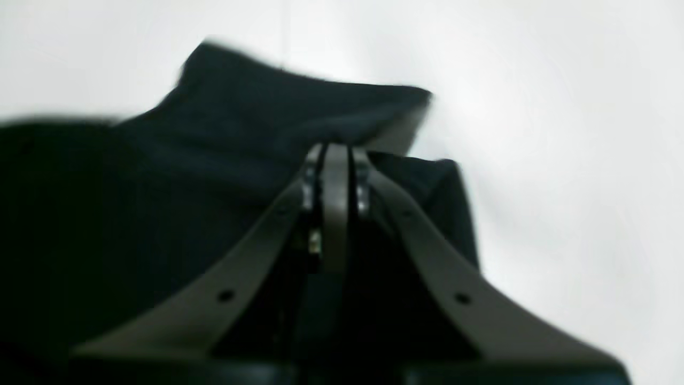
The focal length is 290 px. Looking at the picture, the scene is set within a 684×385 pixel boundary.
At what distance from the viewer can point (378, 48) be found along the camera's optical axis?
0.20m

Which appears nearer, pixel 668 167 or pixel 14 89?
pixel 668 167

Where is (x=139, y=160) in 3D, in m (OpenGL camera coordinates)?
(-0.149, 0.024, -0.214)

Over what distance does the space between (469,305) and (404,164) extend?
0.407 ft

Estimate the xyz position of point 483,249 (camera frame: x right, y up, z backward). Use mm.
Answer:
(89, -35, -184)

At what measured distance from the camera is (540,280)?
17.7cm

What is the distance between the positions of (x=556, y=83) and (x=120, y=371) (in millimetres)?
237

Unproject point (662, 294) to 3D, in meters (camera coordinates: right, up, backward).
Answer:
(0.186, -0.059, -0.167)

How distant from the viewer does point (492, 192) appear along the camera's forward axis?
0.607ft

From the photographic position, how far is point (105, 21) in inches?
9.59

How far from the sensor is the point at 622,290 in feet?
0.56

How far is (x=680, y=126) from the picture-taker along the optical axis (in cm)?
17.0

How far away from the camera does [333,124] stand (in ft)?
0.59

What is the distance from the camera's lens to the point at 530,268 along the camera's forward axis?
0.586 ft

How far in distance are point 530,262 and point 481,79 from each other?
12.0cm

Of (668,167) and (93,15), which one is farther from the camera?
(93,15)

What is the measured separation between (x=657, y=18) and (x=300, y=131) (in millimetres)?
231

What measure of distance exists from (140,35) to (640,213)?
1.231 ft

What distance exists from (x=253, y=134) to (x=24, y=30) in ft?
0.85

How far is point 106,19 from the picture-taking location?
24.3 cm
